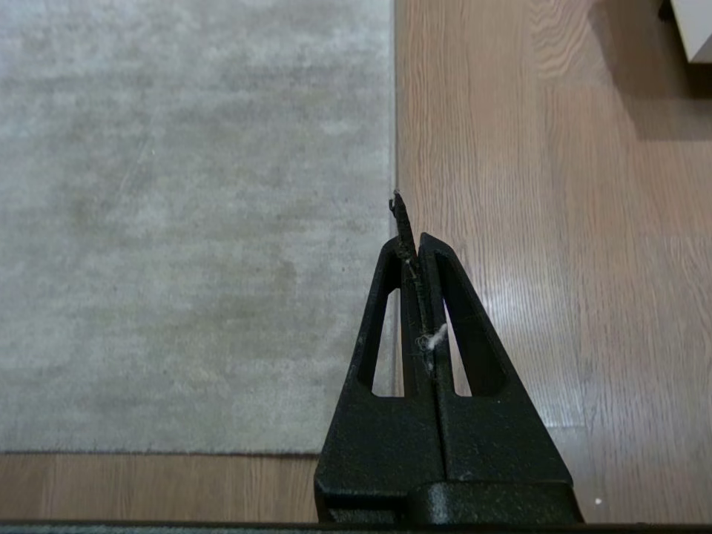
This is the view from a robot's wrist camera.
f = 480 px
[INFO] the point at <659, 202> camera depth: 0.776 m
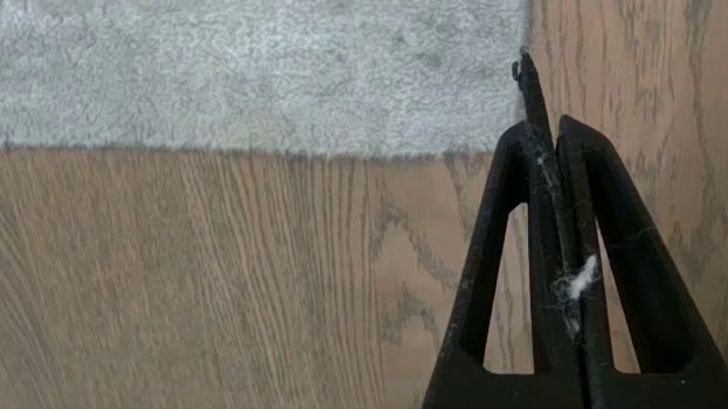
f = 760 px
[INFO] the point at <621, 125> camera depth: 0.472 m
